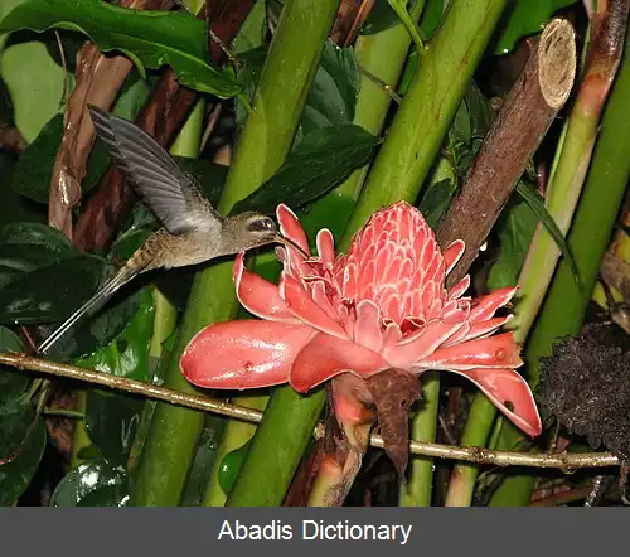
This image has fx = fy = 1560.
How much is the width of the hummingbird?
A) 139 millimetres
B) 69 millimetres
B)

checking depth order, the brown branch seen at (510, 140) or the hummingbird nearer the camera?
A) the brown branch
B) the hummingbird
A)

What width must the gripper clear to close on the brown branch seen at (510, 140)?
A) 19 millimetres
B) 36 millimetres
A)

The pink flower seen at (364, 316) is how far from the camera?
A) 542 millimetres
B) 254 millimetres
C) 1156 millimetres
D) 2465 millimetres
A)

